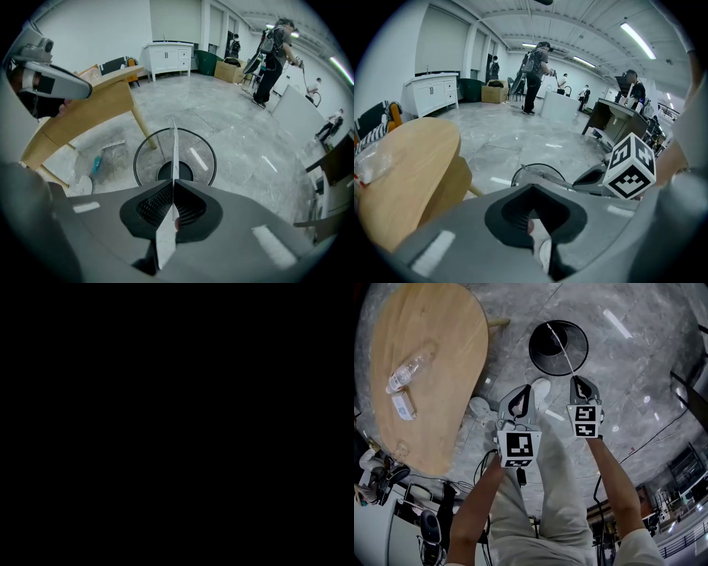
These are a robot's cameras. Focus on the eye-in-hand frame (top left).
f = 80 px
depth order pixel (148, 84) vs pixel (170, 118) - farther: Pixel (148, 84)
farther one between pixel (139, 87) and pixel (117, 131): Pixel (139, 87)
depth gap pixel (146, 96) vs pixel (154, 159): 575 mm
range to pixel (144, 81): 1676 mm
